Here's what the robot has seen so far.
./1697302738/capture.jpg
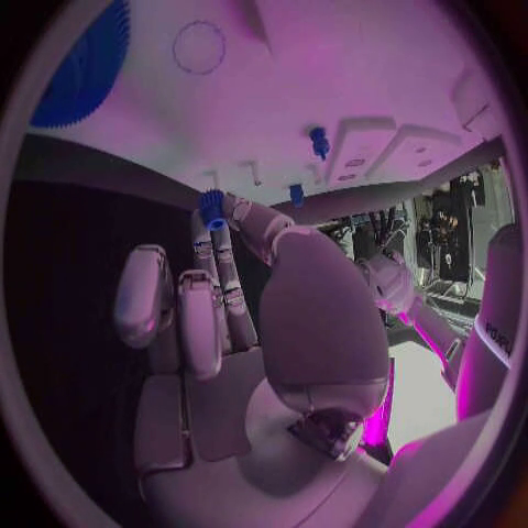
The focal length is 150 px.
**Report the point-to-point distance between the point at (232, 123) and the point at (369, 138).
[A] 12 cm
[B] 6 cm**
A

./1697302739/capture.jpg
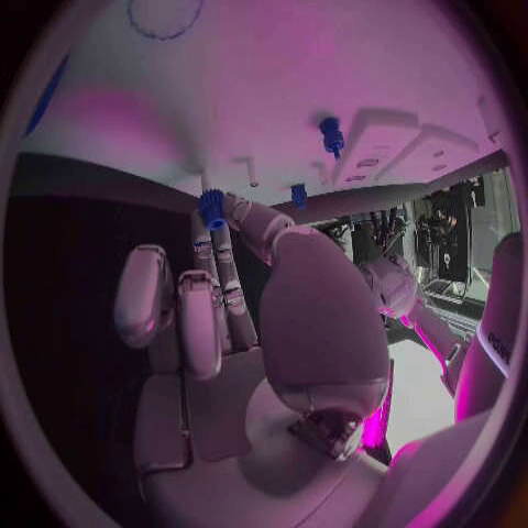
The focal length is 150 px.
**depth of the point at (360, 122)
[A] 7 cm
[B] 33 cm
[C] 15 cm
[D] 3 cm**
A

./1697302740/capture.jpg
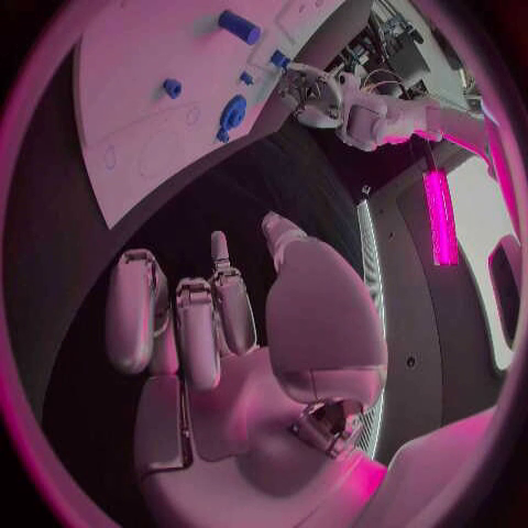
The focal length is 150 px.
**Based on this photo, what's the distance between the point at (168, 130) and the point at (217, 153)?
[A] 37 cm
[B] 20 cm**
B

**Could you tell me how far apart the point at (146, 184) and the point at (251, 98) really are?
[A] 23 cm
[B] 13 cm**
A

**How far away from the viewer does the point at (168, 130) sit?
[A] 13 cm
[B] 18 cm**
A

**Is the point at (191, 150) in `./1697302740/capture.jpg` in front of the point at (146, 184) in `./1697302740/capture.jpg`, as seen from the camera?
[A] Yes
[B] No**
B

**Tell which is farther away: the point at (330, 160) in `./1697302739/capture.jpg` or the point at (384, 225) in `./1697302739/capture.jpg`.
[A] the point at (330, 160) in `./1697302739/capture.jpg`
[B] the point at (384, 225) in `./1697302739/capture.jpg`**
B

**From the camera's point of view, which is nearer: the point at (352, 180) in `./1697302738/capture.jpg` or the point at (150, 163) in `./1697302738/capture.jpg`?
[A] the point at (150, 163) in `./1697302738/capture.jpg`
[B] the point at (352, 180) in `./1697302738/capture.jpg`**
A

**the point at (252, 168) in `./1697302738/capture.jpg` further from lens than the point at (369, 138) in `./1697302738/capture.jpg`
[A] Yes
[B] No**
A

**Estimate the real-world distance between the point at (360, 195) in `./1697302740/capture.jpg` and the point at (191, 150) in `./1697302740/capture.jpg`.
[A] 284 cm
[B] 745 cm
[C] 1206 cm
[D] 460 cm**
A

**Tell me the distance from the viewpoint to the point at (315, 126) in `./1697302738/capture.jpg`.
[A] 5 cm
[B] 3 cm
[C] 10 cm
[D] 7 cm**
C

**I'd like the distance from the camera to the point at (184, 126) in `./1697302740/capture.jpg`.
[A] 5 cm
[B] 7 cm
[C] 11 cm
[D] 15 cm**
D

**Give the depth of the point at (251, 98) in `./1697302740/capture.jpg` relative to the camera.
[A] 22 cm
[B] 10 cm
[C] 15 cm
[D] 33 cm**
A

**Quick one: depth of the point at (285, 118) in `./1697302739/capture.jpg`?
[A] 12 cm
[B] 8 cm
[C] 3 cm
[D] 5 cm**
B

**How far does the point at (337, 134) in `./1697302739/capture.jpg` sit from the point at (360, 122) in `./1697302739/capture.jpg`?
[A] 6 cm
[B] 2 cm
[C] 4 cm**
B

